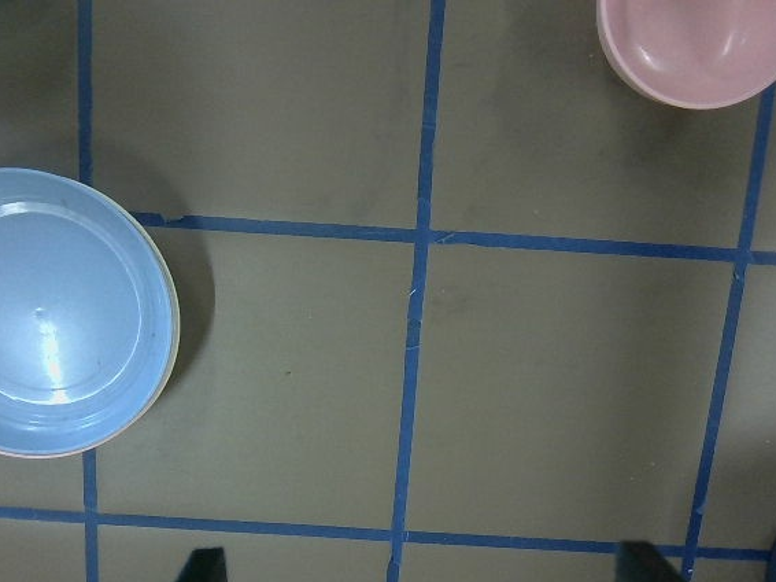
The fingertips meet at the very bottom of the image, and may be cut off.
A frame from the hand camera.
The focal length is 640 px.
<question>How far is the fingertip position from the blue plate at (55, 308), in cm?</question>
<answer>40.4 centimetres</answer>
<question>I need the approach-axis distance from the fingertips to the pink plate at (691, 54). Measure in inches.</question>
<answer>11.9 inches</answer>
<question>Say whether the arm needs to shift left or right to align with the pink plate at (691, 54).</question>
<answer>Right</answer>
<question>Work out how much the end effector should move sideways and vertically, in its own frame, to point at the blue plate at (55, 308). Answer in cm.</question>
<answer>Left 24.6 centimetres, up 3.9 centimetres</answer>
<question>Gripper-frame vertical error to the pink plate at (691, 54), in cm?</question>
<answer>Up 21.5 centimetres</answer>
